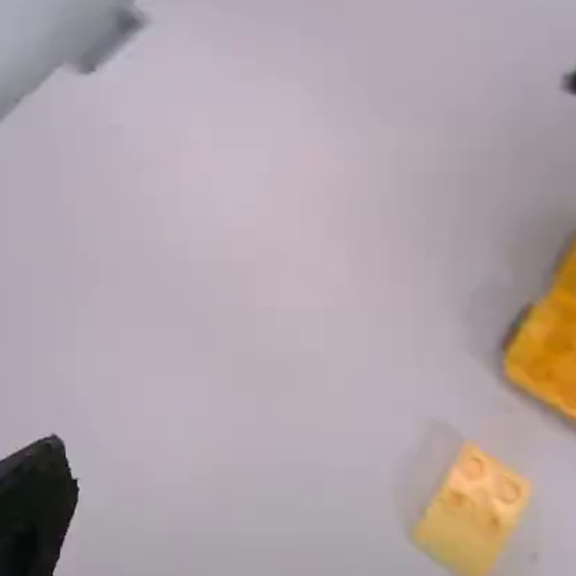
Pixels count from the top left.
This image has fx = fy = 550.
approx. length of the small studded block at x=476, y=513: 0.047 m
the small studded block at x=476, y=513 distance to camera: 0.219 m
